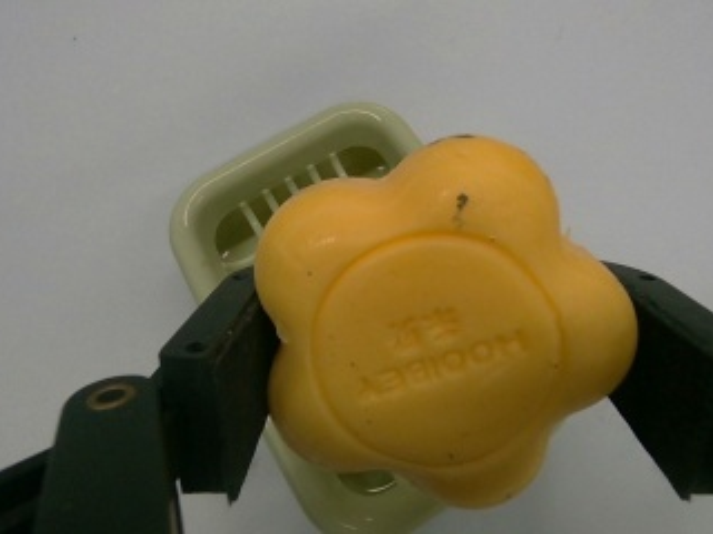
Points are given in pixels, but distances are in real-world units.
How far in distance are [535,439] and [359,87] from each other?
16.6 centimetres

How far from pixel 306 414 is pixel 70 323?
0.469 feet

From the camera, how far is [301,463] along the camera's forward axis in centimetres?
12.9

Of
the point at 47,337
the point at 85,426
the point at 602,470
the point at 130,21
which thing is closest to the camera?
the point at 85,426

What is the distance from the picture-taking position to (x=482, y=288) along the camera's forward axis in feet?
0.218

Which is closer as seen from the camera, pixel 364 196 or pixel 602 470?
pixel 364 196

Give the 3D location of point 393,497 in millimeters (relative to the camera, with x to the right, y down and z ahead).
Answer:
(10, 62, 129)

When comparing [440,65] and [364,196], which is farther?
[440,65]

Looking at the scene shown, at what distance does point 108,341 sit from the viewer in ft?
0.580

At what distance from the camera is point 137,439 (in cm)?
5.9

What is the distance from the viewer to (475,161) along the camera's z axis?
67mm

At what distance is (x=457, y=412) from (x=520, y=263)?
24 mm

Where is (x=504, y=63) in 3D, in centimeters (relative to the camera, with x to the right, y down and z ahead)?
(6.2, -8.6, 19.9)

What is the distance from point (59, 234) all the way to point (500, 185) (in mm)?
184

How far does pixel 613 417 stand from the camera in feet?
0.504

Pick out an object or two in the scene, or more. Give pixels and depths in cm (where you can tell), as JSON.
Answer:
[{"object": "pale green slotted soap dish", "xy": [281, 190]}, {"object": "orange flower-shaped soap bar", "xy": [444, 323], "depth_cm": 6.8}]

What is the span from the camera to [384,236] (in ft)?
0.223

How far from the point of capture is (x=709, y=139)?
0.593 ft
